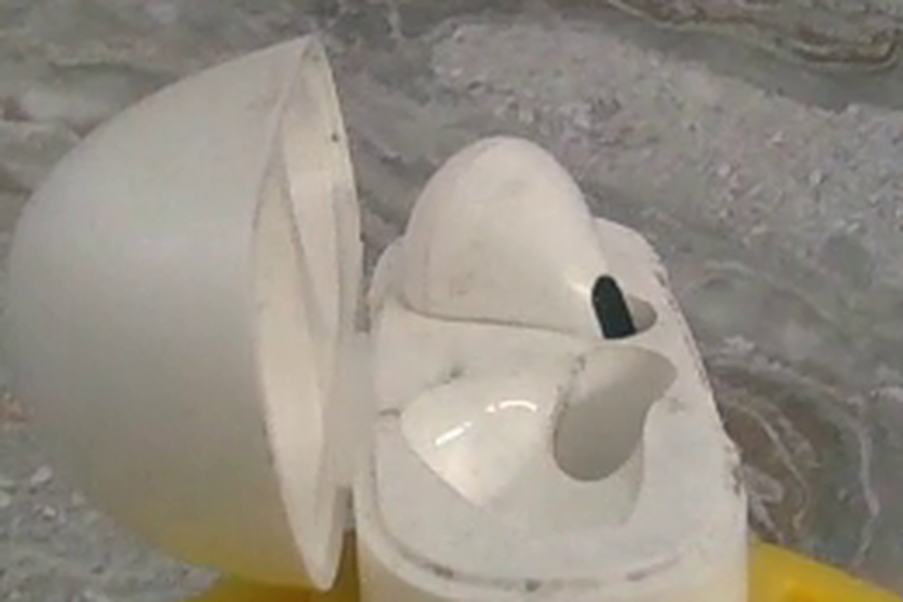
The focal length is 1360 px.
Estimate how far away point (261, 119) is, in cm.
6.7
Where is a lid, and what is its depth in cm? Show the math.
Position in the image: (185, 257)
Opposite edges: (172, 552), (193, 79)
Span in the image = √((193 − 172)² + (552 − 79)²) = 473 px
True span ≈ 2.3 cm
Depth = focal length × true span ÷ span in the image = 1360 × 2.3 ÷ 473 = 6.6 cm
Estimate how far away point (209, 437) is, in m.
0.061
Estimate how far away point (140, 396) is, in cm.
6.1
